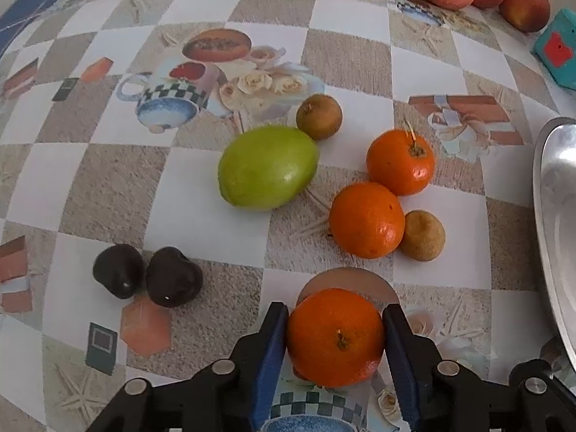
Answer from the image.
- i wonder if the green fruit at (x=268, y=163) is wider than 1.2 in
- Yes
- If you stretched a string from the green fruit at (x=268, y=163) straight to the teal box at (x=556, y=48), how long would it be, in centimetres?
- About 36.8 cm
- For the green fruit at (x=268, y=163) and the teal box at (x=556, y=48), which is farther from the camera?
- The teal box
